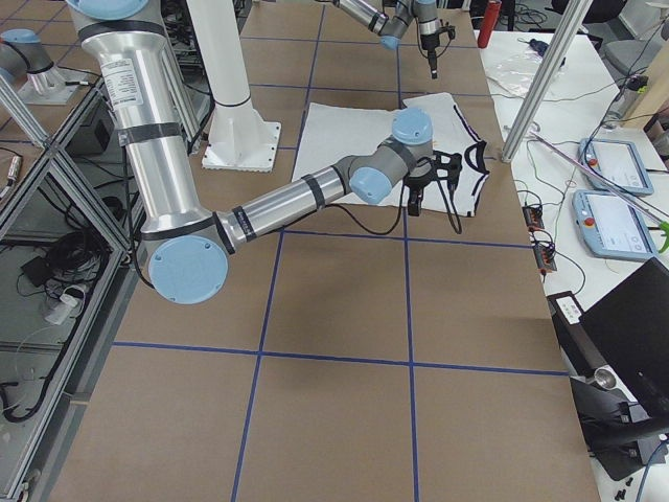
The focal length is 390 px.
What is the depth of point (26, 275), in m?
1.968
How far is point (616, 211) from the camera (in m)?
1.417
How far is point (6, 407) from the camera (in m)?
1.628
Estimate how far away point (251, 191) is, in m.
1.350
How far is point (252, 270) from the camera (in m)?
1.173
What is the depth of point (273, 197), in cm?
80.4
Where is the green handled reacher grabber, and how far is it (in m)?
(665, 225), 1.289 m
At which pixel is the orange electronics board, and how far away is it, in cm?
(534, 219), 138.0 cm
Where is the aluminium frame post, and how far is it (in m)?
(576, 17), 1.012 m
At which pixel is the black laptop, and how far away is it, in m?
(627, 326), 0.878 m
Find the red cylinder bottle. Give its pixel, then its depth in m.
(491, 16), 1.975 m
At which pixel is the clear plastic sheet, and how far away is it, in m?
(515, 75), 1.958 m
